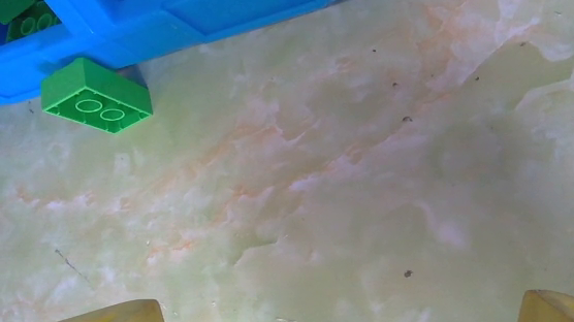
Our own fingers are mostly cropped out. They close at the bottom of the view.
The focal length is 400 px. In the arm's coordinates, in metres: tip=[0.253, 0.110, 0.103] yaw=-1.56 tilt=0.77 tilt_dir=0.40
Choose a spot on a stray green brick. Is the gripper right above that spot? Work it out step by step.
Stray green brick: at (96, 97)
Where the gripper would land: (414, 290)
Offset right in the picture ~ -0.159 m
Offset up in the picture ~ 0.104 m
Picture right, in the arm's axes = (cos(yaw), sin(yaw)) = (cos(-1.56), sin(-1.56)) = (0.011, -1.000)
Picture up, in the arm's axes = (-sin(yaw), cos(yaw)) = (1.000, 0.011)
Move = offset right * picture right + offset up * picture up = -0.159 * (0.011, -1.000) + 0.104 * (1.000, 0.011) = (0.102, 0.160) m
Target = tip + move = (0.253, 0.110) + (0.102, 0.160) = (0.355, 0.270) m
Distance to move = sqrt(0.102**2 + 0.160**2) = 0.190 m
Lined up (within 0.02 m)? 0.190 >= 0.02, so no
